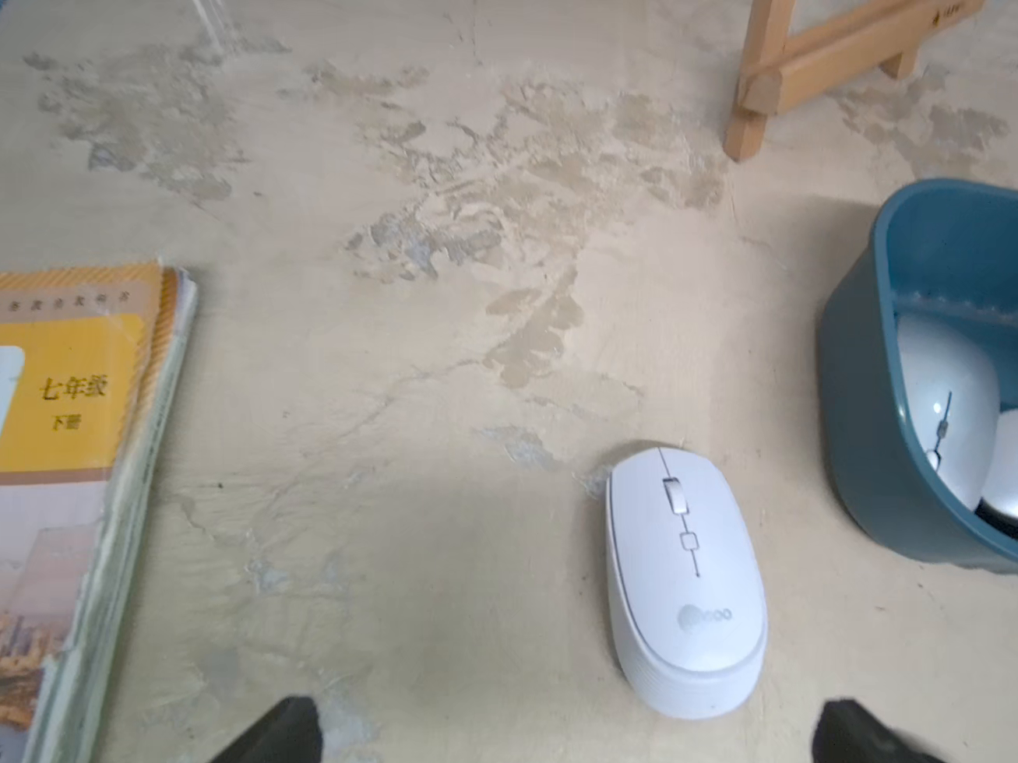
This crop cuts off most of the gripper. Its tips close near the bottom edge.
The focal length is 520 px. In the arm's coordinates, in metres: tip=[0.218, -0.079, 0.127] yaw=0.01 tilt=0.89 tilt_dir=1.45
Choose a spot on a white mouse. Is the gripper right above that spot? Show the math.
White mouse: pixel (682, 581)
Going straight down, the gripper lands at: (529, 697)
Gap right in the picture: about 0.052 m
Gap up in the picture: about 0.036 m
Picture right, in the arm's axes = (cos(yaw), sin(yaw)) = (cos(0.01), sin(0.01)) = (1.000, 0.010)
Picture up, in the arm's axes = (-sin(yaw), cos(yaw)) = (-0.010, 1.000)
Move = gap right * picture right + gap up * picture up = 0.052 * (1.000, 0.010) + 0.036 * (-0.010, 1.000) = (0.052, 0.037) m
New position = tip + move = (0.218, -0.079) + (0.052, 0.037) = (0.270, -0.042) m
Distance to move = sqrt(0.052^2 + 0.037^2) = 0.064 m
Lined up (within 0.02 m)? 0.064 >= 0.02, so no
